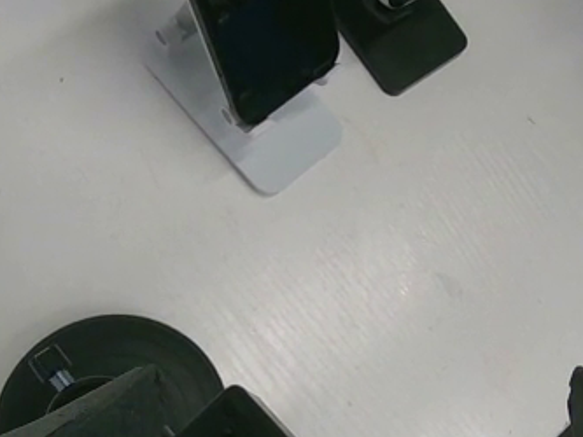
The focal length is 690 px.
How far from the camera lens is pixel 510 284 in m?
0.422

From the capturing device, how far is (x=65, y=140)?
39.3cm

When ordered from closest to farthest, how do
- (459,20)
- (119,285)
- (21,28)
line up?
(119,285), (21,28), (459,20)

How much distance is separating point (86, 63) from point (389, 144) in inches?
7.05

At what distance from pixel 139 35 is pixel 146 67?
0.064ft

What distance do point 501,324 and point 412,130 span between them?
0.135 m

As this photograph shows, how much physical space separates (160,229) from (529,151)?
0.244 metres

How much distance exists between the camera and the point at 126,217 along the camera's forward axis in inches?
15.27

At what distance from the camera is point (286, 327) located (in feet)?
1.272

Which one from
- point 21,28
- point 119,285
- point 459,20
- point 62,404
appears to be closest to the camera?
point 62,404

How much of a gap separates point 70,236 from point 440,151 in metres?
0.225

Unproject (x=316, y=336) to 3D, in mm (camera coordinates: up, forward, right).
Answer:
(-68, 389, 14)

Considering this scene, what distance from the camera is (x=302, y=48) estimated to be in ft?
1.177

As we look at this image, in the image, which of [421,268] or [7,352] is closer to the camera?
[7,352]

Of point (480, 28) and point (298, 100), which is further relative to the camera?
point (480, 28)

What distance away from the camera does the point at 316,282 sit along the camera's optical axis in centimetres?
39.8

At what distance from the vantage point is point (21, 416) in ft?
1.122

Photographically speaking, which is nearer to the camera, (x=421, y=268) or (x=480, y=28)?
(x=421, y=268)

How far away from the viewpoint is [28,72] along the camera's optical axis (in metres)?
0.400

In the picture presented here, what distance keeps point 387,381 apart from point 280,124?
163 mm

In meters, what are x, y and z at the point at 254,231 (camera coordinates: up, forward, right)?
(-0.008, 0.399, -0.020)

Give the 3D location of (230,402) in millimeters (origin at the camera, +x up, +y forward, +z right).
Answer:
(-48, 178, -16)

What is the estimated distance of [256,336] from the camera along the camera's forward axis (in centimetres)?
38.3
